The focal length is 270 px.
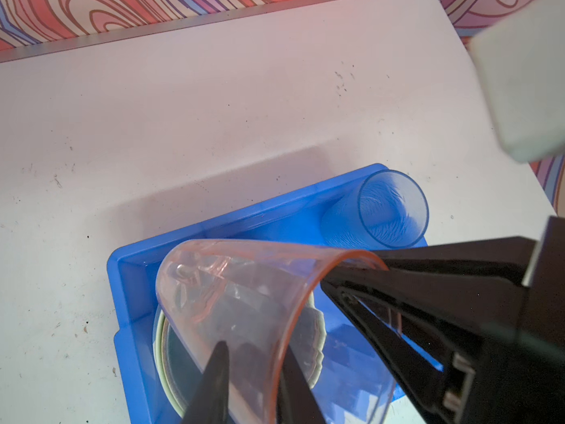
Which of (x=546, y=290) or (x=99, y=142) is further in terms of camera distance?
(x=99, y=142)

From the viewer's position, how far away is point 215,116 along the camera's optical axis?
0.441 meters

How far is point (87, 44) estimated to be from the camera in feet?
1.386

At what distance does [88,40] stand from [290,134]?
382 mm

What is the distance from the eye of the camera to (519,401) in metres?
0.086

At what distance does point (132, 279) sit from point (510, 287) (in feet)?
1.070

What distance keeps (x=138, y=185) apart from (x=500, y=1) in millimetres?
772

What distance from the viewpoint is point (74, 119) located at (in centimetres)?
38.5

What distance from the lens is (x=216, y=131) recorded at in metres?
0.436

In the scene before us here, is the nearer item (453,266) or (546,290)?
(546,290)

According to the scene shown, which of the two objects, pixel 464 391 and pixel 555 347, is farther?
pixel 464 391

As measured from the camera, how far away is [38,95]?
379mm

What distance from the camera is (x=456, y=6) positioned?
2.178 feet

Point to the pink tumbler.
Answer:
[231,302]

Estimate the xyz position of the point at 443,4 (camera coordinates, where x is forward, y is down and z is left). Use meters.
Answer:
(0.687, -0.466, -0.381)

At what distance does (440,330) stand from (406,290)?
0.047ft

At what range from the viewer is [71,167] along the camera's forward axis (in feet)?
1.211

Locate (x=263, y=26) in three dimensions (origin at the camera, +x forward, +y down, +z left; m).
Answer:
(0.503, -0.327, 0.039)
